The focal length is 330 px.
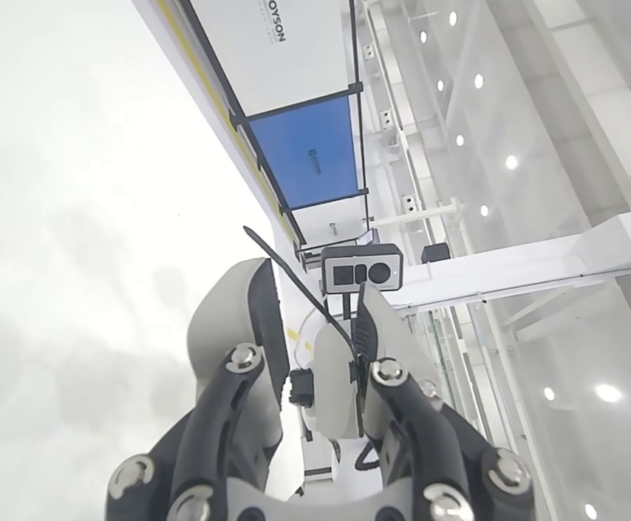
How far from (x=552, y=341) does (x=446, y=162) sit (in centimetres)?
276.8

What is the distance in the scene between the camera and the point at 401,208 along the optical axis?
4764mm

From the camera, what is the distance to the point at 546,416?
3.95m

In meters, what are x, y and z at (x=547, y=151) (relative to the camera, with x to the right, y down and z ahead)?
(2.460, -1.149, 3.545)

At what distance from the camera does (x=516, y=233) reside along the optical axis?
4001 millimetres

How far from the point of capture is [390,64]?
5.13 m

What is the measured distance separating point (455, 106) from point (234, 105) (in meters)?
3.80

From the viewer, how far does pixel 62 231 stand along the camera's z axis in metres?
0.22

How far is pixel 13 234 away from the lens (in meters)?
0.18

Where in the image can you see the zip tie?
(307, 293)

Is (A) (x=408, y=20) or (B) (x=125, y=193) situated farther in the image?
(A) (x=408, y=20)

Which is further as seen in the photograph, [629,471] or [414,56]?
[414,56]

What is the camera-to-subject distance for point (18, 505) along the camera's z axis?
16.1 centimetres

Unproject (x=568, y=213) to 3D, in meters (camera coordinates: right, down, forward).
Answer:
(2.574, -0.462, 3.369)

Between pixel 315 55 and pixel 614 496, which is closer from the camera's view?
pixel 315 55

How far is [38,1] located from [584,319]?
14.561ft

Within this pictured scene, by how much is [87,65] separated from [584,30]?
4524mm

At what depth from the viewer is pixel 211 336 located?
0.10 metres
